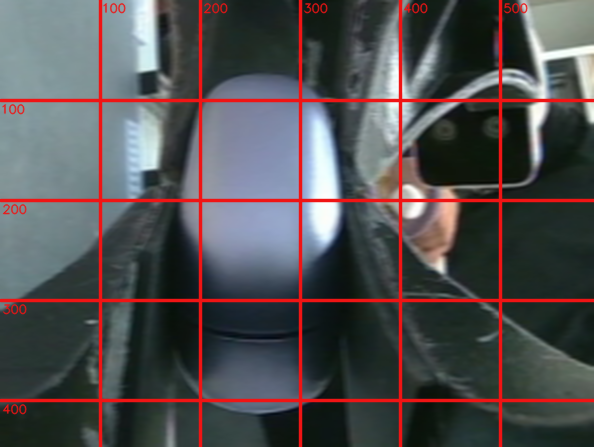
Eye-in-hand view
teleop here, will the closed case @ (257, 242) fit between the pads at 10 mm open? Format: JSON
{"estimate": false}
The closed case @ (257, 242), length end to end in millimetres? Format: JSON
{"estimate_mm": 54}
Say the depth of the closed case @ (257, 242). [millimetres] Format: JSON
{"estimate_mm": 119}
